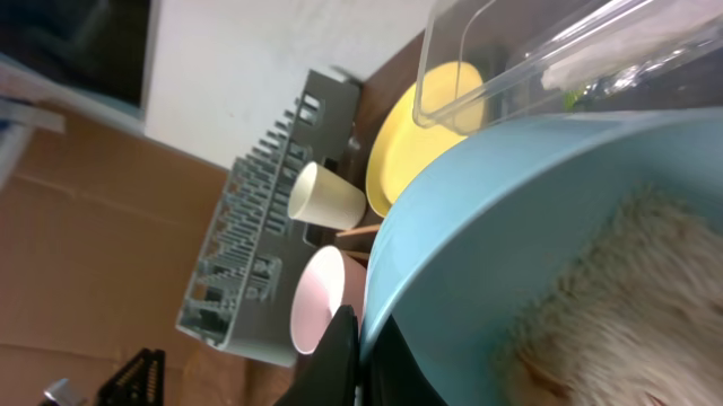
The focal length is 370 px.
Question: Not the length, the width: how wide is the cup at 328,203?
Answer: The cup at 328,203: about 2.6 inches.

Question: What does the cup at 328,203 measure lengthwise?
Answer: I make the cup at 328,203 about 3.9 inches.

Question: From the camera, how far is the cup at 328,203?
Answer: About 18.2 inches.

